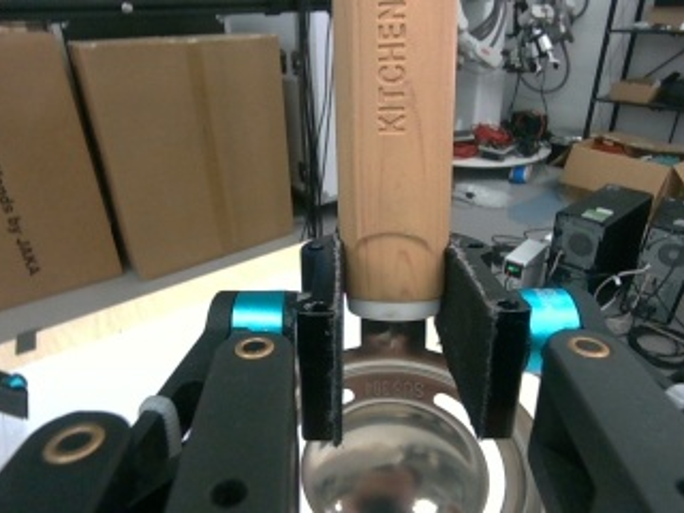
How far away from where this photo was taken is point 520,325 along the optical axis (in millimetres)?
74

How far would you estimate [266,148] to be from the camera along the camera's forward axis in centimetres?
203.1

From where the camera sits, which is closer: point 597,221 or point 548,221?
point 597,221

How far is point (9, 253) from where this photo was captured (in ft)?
5.529

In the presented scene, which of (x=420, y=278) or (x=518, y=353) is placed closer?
(x=518, y=353)

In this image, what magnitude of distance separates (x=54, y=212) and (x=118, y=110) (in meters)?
0.460

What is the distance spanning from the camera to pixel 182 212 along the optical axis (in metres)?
1.913

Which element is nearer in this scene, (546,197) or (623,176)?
(623,176)

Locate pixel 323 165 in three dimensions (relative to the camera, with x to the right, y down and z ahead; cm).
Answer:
(-7.8, -39.2, 200.4)

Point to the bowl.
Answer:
(405,460)

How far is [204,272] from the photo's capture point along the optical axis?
1.993 m

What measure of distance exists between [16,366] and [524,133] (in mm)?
2919

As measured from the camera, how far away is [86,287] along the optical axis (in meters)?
1.883

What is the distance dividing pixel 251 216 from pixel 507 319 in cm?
209.1

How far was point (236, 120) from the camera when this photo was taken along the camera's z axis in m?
1.906

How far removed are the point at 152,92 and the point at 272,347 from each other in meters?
1.870

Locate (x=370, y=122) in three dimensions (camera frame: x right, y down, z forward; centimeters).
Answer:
(0.6, -2.7, 9.2)

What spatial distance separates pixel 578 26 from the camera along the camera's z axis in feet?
8.877
